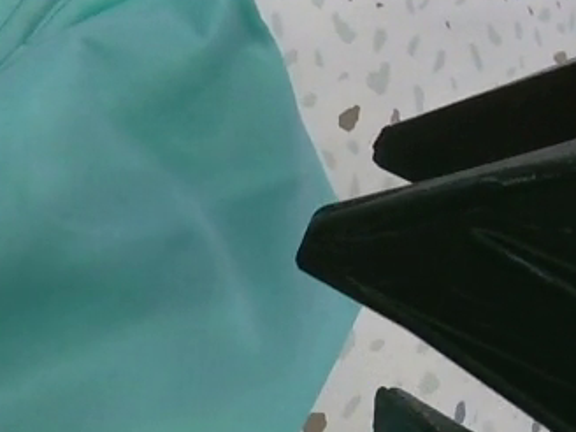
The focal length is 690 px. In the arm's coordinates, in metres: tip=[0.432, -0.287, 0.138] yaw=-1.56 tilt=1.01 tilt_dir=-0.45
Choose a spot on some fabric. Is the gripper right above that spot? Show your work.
Fabric: at (51, 216)
Spot straight below the gripper: (13, 366)
Offset right in the picture ~ 0.007 m
Offset up in the picture ~ 0.048 m
Picture right, in the arm's axes = (cos(yaw), sin(yaw)) = (cos(-1.56), sin(-1.56)) = (0.011, -1.000)
Picture up, in the arm's axes = (-sin(yaw), cos(yaw)) = (1.000, 0.011)
Move = offset right * picture right + offset up * picture up = 0.007 * (0.011, -1.000) + 0.048 * (1.000, 0.011) = (0.048, -0.006) m
New position = tip + move = (0.432, -0.287) + (0.048, -0.006) = (0.480, -0.293) m
Distance to move = sqrt(0.048**2 + (-0.006)**2) = 0.048 m
Lined up (within 0.02 m)? 0.048 >= 0.02, so no
